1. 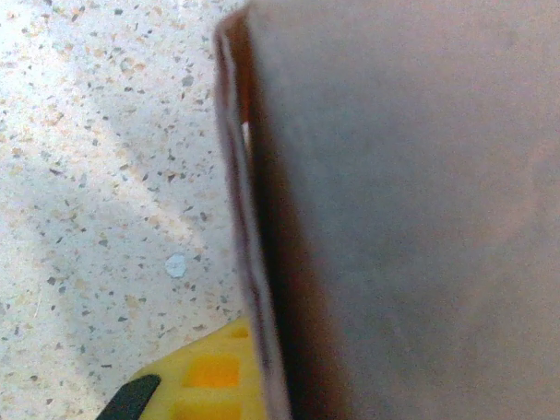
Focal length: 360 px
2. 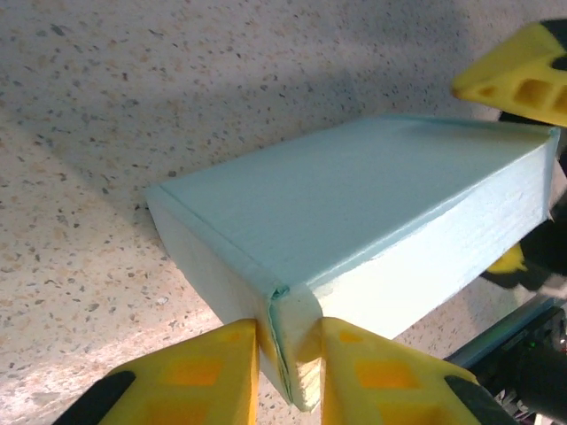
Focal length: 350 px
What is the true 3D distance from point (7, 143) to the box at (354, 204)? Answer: 13.8 cm
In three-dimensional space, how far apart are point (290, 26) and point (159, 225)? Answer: 13.6 cm
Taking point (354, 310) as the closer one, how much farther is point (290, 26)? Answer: 9.8 cm
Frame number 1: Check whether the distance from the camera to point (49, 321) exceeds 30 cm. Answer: Nope
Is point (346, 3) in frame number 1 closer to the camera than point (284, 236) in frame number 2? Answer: Nope
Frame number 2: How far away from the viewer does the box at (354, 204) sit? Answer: 12.0 cm
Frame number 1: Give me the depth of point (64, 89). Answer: 12.9 cm
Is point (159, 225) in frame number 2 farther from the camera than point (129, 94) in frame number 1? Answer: Yep
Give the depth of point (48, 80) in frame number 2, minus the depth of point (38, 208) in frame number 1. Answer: 2.1 cm
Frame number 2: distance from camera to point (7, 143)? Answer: 13.6 cm
